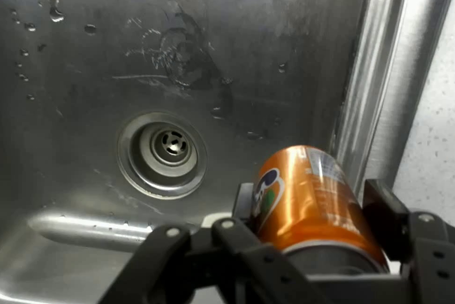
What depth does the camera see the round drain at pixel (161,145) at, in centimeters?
About 42.5 centimeters.
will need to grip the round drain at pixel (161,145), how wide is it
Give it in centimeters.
About 10.9 centimeters.
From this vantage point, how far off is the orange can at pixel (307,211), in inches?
About 5.4 inches.
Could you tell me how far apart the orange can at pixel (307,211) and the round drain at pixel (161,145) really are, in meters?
About 0.318 meters.
